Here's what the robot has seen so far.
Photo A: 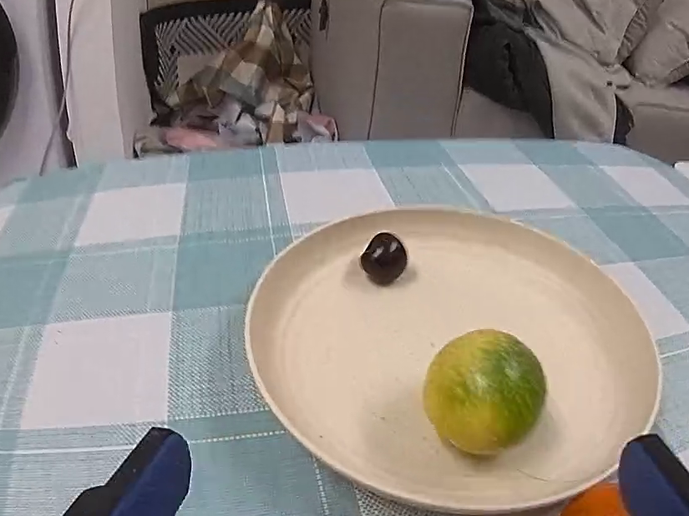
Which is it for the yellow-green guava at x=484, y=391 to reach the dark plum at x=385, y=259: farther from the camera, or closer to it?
Farther.

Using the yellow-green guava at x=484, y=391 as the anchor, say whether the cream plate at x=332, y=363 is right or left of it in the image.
Left.

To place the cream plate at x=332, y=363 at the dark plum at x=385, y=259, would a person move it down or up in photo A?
Up.

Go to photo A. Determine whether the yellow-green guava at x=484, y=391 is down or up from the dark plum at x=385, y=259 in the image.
Down.

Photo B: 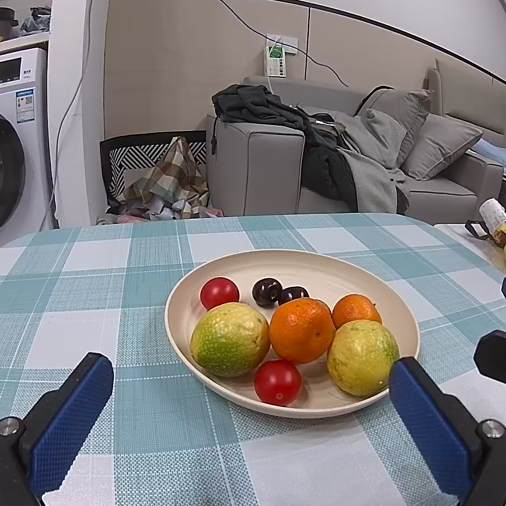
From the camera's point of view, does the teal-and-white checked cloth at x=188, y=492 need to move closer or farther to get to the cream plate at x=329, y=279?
Farther.

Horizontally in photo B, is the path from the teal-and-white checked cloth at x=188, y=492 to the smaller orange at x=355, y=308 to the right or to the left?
Right.

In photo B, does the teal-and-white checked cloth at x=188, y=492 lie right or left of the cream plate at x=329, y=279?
Left.

